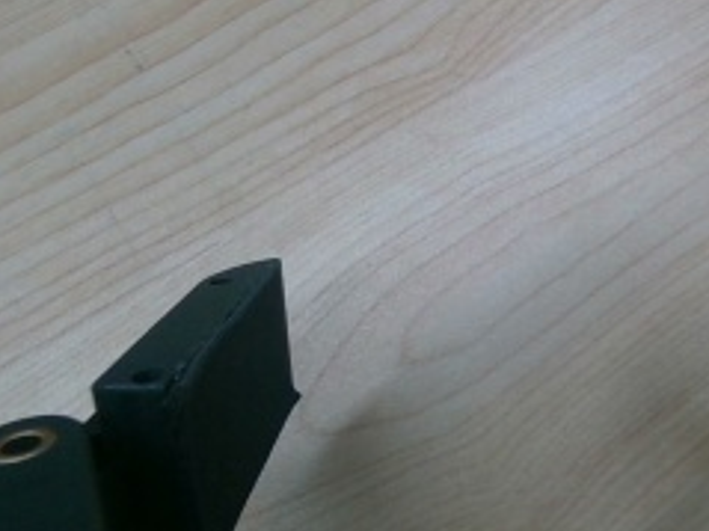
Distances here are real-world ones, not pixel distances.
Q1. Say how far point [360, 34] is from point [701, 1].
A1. 8.2 cm

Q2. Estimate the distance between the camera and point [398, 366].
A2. 11.9 cm

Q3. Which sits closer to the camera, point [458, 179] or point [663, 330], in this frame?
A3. point [663, 330]

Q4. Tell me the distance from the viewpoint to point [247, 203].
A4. 14.3 cm

